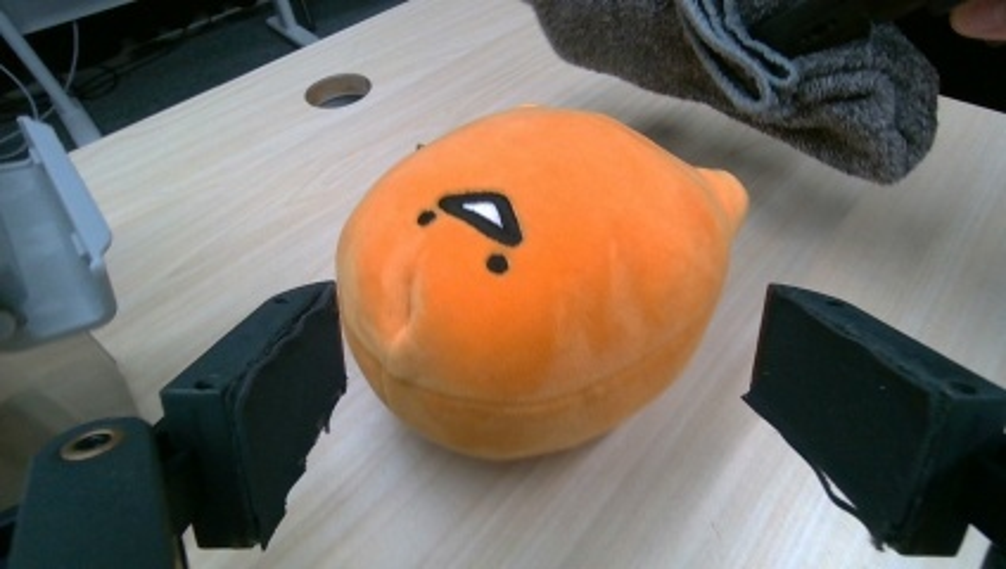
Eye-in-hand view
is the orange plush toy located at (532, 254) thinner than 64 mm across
Nope
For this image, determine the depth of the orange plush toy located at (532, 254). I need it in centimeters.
14.5 cm
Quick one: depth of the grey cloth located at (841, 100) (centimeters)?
20.8 cm
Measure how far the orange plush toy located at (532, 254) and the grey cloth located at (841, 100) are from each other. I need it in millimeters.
159 mm
